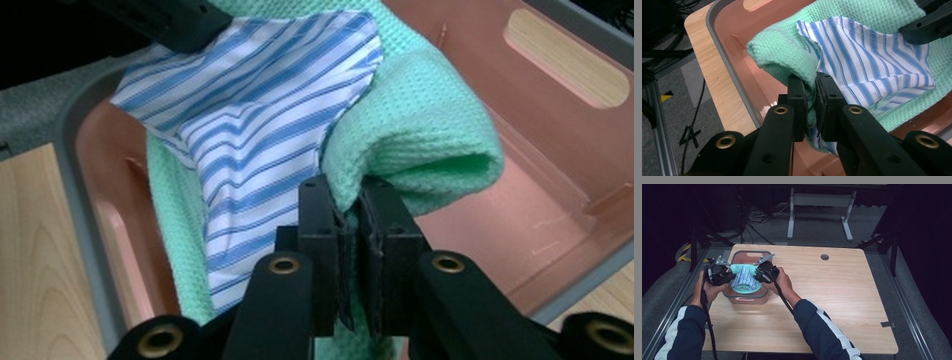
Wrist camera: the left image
Prompt: Give me the range from the camera to pixel (6,213).
Response: 24.0cm

Prompt: Next: the salmon-pink bin seen at (563,136) or pixel (377,89), which is closer to the camera?
Response: pixel (377,89)

Prompt: Find the depth of pixel (432,316).
Response: 6.3cm

Prompt: So how far away from us is pixel (423,130) in this picture?
Response: 9.1cm

Prompt: What's the distance from my viewpoint to pixel (408,6)?
Response: 24.9cm

